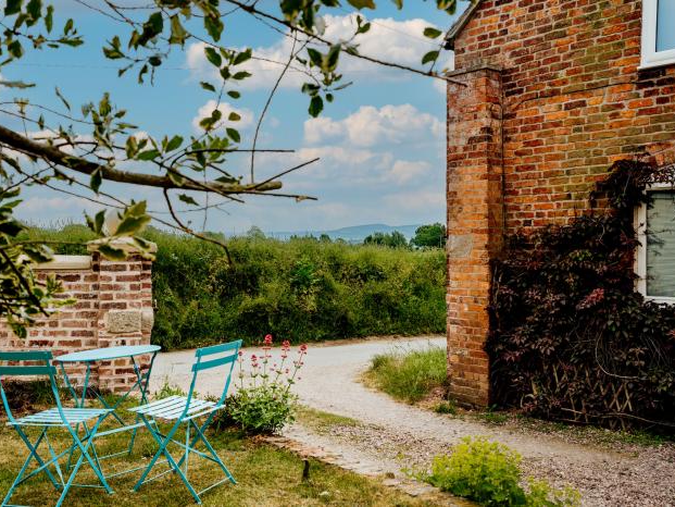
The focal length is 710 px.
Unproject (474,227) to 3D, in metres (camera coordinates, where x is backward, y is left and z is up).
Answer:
(-8.80, -1.69, 0.32)

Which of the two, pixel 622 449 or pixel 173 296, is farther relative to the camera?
pixel 173 296

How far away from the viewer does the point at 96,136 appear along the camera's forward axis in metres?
2.49

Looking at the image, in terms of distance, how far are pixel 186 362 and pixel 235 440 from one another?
663cm

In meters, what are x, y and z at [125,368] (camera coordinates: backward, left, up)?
(-8.64, 2.60, -1.41)

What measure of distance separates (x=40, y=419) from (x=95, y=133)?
11.7ft

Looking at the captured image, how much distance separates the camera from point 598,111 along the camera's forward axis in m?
8.17

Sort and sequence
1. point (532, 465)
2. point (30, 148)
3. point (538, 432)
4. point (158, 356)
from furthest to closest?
point (158, 356) > point (538, 432) > point (532, 465) > point (30, 148)

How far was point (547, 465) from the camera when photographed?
21.8ft

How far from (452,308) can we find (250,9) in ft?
23.4

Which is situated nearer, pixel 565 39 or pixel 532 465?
pixel 532 465

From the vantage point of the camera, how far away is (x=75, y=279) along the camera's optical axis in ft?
28.4

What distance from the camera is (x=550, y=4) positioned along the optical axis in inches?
336

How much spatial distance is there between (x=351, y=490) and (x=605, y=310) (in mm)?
3938

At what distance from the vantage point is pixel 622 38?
7.99m

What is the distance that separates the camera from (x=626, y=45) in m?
7.96

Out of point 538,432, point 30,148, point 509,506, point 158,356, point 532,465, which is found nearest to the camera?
point 30,148

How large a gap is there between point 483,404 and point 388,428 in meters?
1.41

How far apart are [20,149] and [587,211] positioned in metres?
7.15

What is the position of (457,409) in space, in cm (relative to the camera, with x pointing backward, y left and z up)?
(-895, -150, -196)

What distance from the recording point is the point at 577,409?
26.7 feet

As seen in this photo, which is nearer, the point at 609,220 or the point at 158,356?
the point at 609,220

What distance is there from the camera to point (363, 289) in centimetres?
1764
